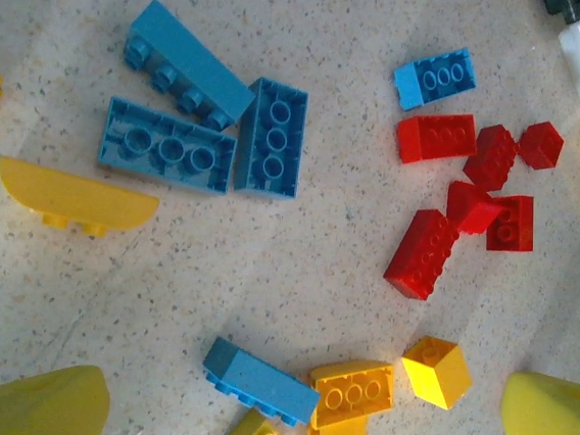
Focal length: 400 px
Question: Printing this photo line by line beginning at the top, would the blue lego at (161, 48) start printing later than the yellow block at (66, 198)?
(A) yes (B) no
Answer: B

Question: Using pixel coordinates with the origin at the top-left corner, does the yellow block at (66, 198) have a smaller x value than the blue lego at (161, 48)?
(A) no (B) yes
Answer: B

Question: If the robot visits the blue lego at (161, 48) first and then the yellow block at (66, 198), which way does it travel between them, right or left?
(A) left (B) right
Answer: A

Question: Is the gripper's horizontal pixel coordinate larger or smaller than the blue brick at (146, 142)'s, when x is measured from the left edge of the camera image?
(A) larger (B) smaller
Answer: A

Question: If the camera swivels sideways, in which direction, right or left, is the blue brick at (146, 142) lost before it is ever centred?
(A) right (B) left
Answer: A

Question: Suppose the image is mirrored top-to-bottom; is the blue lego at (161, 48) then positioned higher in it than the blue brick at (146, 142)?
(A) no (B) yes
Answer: A

